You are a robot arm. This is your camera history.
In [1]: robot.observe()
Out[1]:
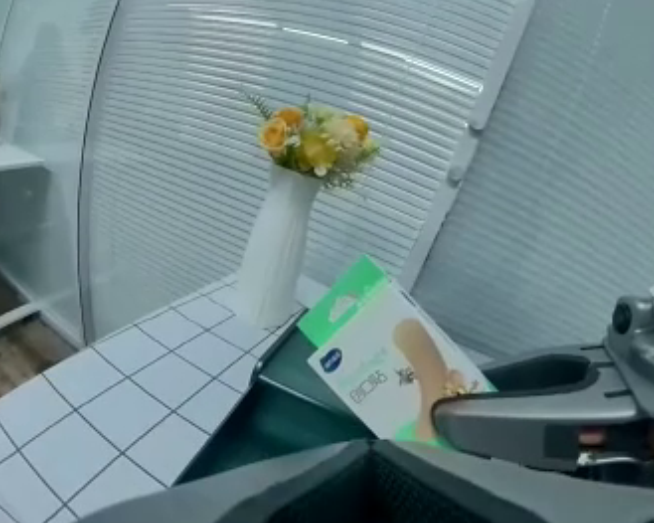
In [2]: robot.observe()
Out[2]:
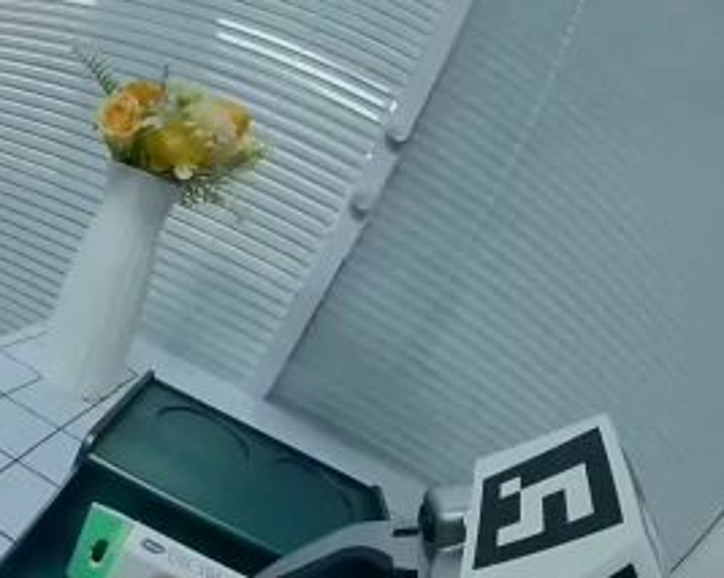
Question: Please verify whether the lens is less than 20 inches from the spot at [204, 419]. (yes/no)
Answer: yes

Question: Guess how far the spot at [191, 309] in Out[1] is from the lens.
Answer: Maybe 17.5 inches.

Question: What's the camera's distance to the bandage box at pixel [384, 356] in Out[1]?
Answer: I'd estimate 6.3 inches.

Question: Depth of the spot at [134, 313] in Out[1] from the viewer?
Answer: Approximately 38.4 inches.

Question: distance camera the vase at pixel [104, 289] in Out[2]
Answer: About 13.3 inches from the camera.

